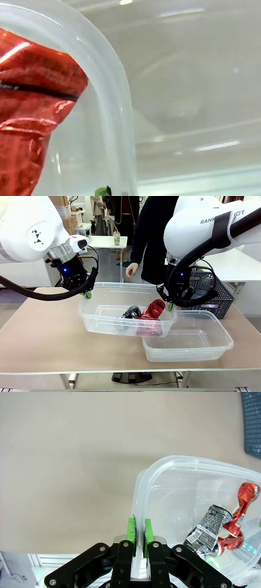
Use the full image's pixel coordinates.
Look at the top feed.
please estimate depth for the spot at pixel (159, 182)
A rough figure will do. The distance between the lens and the spot at pixel (159, 182) is 14 inches.
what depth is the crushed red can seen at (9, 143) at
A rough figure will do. The depth at the crushed red can seen at (9, 143) is 6 inches.
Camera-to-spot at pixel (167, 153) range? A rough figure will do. The camera is separated from the spot at pixel (167, 153) by 14 inches.
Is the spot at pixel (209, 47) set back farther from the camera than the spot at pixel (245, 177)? no
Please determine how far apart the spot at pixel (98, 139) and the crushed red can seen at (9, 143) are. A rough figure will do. A straight line from the spot at pixel (98, 139) to the crushed red can seen at (9, 143) would be 7 inches long.
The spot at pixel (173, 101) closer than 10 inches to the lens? no
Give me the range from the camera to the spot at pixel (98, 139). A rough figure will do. Relative to the camera, the spot at pixel (98, 139) sits at a depth of 13 inches.
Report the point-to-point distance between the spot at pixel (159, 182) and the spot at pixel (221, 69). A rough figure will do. The distance of the spot at pixel (159, 182) from the spot at pixel (221, 69) is about 5 inches.
